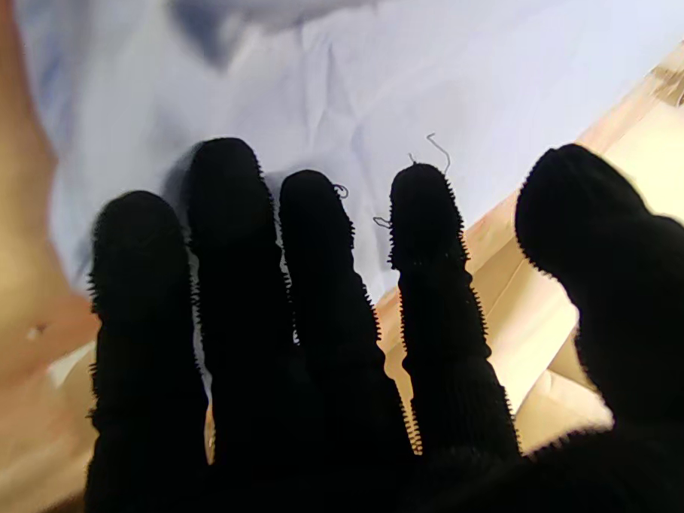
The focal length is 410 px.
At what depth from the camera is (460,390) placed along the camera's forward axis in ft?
0.320

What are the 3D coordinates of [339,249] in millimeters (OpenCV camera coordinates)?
(0, -2, 108)

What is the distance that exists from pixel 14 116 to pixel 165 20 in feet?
0.108

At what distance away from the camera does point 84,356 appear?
12.8 cm

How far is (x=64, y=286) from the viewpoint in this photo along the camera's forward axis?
0.107 metres

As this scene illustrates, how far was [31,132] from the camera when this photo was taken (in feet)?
0.259

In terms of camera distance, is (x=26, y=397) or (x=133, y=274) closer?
(x=133, y=274)

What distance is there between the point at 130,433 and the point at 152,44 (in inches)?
2.94

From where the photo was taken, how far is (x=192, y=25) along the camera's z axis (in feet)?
0.273

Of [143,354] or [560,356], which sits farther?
[560,356]

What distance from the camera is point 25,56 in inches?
2.78

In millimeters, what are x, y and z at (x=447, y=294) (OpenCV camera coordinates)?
(28, 10, 107)

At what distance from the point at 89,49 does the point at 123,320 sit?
0.052 meters

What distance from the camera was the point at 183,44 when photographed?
0.275 ft

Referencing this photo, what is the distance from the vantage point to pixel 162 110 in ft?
0.303

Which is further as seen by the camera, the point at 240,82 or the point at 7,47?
the point at 240,82
